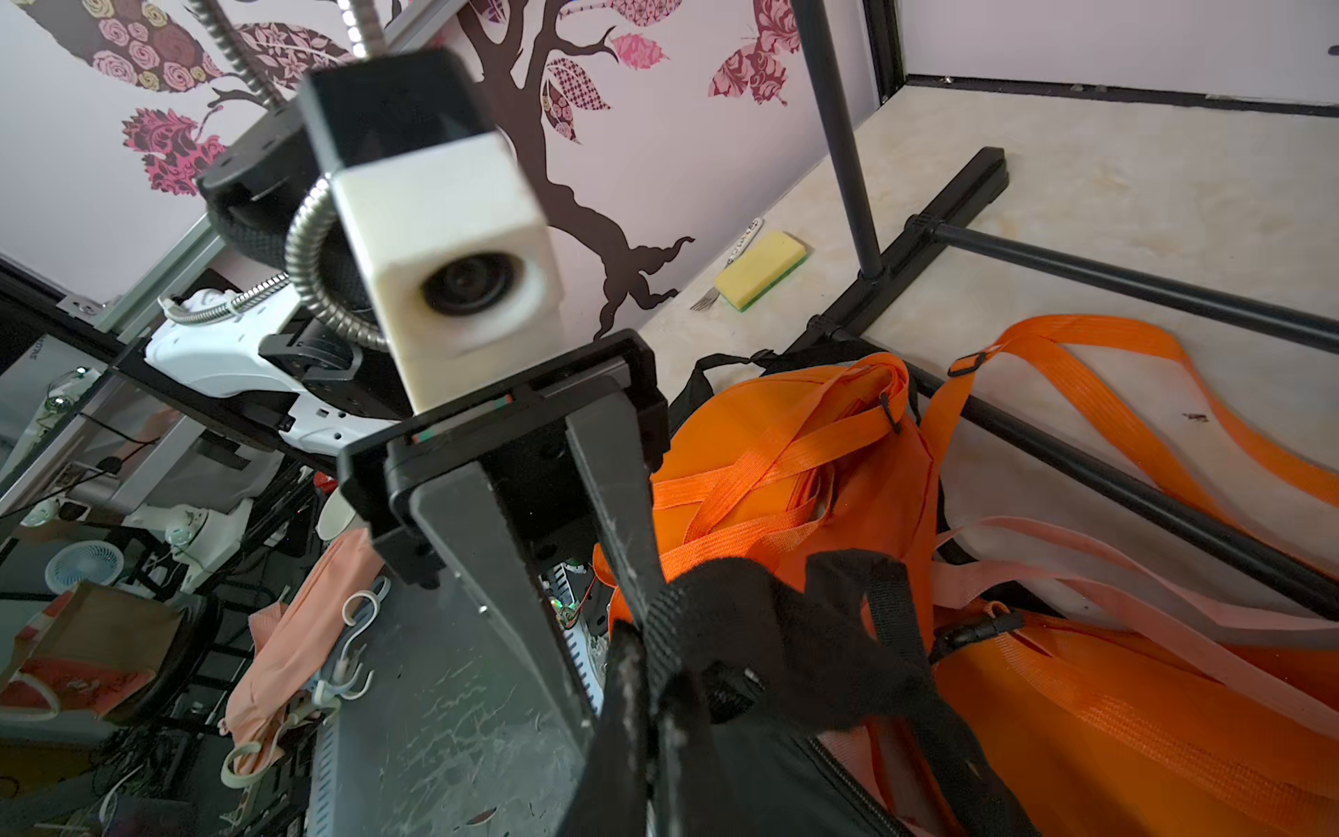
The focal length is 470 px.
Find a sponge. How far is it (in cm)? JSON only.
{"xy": [774, 257], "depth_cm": 64.7}
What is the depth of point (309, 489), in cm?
106.1
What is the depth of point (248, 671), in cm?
61.2
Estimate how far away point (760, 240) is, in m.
0.673
